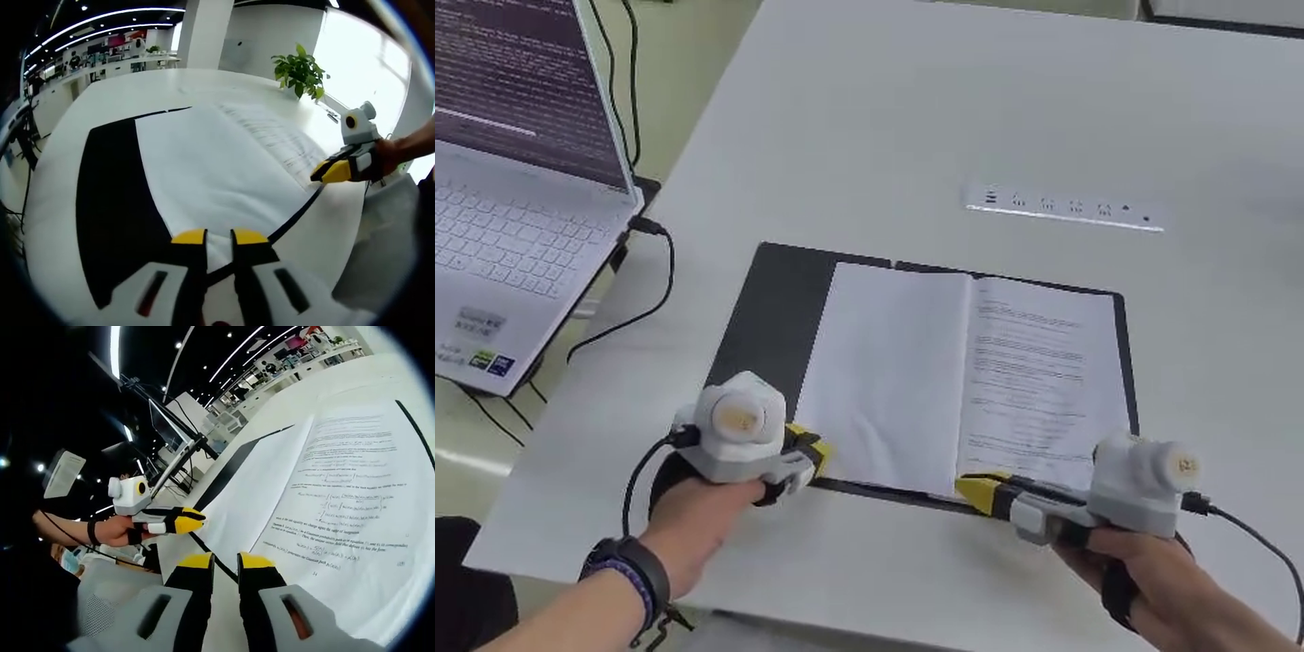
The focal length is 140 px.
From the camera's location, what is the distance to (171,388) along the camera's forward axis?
3458mm

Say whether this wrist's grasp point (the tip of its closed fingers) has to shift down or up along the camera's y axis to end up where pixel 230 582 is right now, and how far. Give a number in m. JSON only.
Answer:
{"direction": "down", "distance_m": 0.039}

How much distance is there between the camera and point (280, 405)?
0.501 metres

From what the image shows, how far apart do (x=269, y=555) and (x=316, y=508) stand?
62 millimetres

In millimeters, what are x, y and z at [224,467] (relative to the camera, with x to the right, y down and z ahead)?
(4, -76, 440)

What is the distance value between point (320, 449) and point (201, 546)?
241 millimetres

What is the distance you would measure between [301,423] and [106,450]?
5.648ft

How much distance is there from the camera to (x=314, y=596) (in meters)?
0.062

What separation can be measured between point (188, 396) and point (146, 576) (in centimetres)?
534.5

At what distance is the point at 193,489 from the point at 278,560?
0.482 meters

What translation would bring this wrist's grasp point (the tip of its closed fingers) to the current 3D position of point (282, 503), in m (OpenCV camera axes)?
(0.063, -0.049, 0.027)

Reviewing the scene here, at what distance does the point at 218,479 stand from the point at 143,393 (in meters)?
0.611

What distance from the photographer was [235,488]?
281 mm

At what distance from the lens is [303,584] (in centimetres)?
7.6

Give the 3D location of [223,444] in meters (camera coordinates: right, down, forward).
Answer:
(0.002, -1.387, 4.021)

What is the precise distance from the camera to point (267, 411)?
1.926ft

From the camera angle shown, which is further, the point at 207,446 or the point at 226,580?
the point at 207,446

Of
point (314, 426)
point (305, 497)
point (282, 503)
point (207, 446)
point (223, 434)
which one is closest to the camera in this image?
point (305, 497)

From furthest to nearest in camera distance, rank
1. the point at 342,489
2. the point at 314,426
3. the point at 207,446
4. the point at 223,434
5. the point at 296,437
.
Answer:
the point at 223,434 → the point at 207,446 → the point at 296,437 → the point at 314,426 → the point at 342,489

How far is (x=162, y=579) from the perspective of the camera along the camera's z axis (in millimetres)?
260

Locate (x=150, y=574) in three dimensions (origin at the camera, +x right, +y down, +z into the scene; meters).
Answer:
(-0.171, 0.194, 0.266)

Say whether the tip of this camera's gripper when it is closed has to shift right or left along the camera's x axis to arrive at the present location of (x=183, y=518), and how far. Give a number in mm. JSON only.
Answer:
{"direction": "left", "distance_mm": 75}

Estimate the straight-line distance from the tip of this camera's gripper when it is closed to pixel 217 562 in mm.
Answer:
63

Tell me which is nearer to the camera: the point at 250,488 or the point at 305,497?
the point at 305,497

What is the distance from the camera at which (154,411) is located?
1.501ft

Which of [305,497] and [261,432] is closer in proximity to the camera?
[305,497]

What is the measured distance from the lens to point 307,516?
4.52 inches
